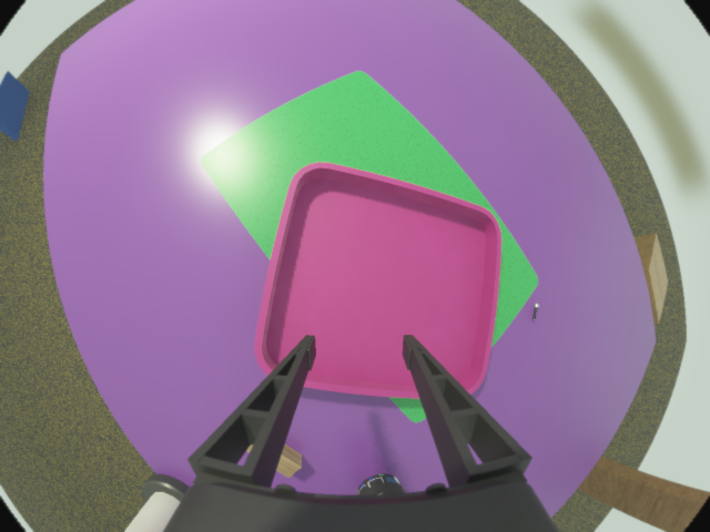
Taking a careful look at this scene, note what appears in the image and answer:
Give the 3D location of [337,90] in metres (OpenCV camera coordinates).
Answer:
(-0.023, -0.239, 0.301)

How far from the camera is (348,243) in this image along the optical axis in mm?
272

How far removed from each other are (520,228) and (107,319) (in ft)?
1.842

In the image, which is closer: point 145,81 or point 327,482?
point 327,482

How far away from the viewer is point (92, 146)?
0.752ft

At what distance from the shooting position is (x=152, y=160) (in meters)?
0.248

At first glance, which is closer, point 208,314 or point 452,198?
point 208,314

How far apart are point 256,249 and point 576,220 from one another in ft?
1.699

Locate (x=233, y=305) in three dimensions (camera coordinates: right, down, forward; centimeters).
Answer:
(-12.4, 4.0, 24.7)

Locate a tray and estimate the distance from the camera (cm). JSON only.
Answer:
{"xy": [378, 280], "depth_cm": 27.2}

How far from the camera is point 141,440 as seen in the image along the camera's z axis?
19.8cm

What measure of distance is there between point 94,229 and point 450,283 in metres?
0.460

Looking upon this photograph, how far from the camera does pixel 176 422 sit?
0.704 ft

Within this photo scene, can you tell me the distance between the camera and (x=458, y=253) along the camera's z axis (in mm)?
293

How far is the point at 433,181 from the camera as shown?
0.304m

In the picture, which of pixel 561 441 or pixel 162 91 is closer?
pixel 162 91

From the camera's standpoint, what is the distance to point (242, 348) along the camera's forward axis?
0.243m

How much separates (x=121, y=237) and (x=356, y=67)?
398 mm
